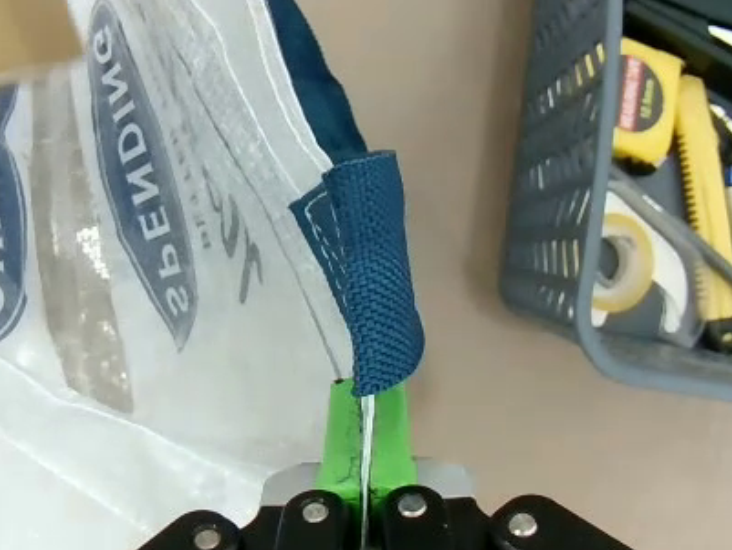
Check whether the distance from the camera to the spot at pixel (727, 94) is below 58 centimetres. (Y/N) Y
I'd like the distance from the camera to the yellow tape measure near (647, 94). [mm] It's 312 millimetres away.
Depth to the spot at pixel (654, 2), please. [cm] I'd estimate 31.2 centimetres.
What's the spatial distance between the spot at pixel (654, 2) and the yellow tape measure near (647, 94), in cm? The distance is about 5.3 centimetres.
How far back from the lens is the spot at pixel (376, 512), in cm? Depth: 11.1 centimetres.
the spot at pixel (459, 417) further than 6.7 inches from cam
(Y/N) Y
